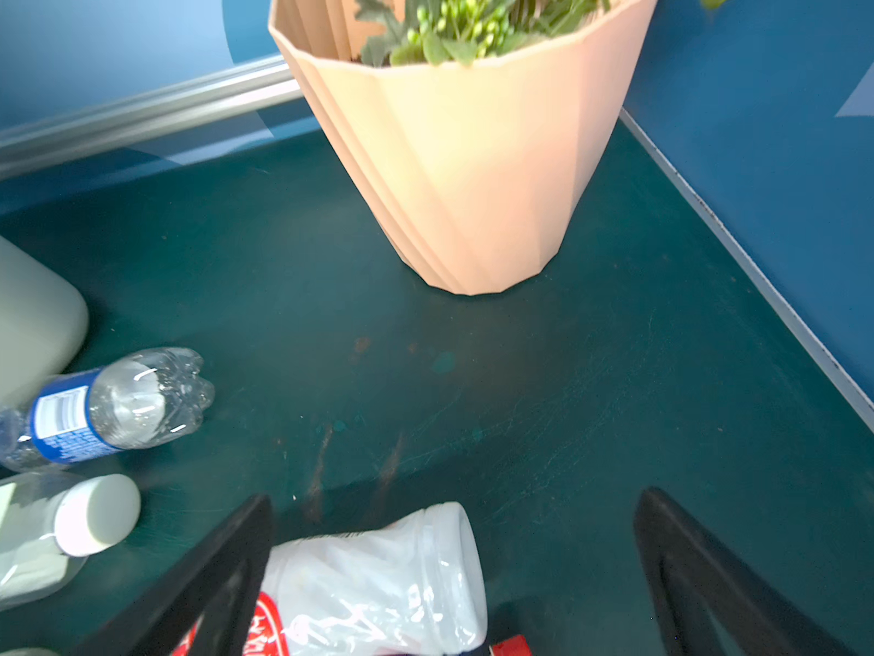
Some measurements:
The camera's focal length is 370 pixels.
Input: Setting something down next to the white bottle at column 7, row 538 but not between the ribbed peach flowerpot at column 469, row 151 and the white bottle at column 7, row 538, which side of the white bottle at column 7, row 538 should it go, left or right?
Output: Left.
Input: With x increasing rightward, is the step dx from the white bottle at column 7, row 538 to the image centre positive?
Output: Yes.
